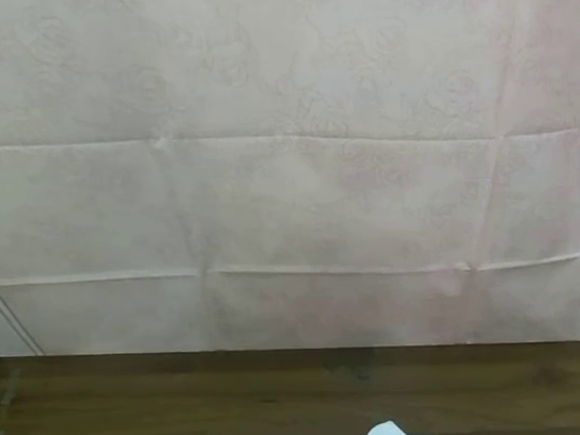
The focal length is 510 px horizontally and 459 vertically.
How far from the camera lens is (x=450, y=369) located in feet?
2.219

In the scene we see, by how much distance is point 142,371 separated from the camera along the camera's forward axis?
730 mm

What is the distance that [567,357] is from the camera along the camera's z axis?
0.683 m

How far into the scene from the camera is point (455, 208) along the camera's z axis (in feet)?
1.901

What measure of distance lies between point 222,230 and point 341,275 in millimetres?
157

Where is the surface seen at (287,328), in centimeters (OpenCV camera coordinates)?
(-0.4, 17.4, 72.1)

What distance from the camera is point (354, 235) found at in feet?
1.996

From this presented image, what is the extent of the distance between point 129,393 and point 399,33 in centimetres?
57.6

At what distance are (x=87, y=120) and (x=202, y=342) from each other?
0.363 meters

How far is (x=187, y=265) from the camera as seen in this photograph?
2.171 feet

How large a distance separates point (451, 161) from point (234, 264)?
0.300 meters

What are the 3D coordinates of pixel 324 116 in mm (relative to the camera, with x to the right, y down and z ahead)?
(37, -113, 537)

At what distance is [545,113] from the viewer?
530 mm

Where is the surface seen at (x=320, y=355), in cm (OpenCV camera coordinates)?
(4.3, 22.2, 73.2)

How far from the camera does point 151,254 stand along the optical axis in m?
0.651

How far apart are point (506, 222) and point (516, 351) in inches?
10.13

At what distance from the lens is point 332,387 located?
2.185ft
